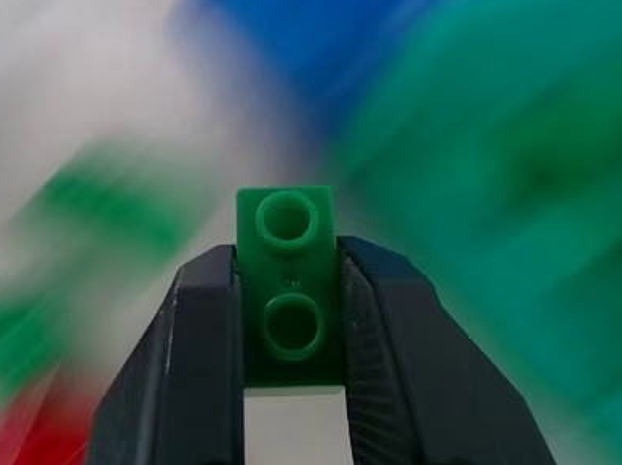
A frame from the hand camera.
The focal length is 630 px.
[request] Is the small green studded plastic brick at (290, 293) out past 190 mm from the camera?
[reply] No
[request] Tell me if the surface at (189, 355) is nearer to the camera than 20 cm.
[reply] Yes
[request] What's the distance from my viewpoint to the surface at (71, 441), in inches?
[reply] The estimated depth of the surface at (71, 441) from the camera is 6 in.
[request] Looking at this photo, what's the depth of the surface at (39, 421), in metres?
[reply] From the lens, the surface at (39, 421) is about 0.16 m away.
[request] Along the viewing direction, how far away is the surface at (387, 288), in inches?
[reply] The range from the camera to the surface at (387, 288) is 3 in.
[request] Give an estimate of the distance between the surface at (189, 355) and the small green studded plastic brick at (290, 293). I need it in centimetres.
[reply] A string stretched from the surface at (189, 355) to the small green studded plastic brick at (290, 293) would measure 3 cm.
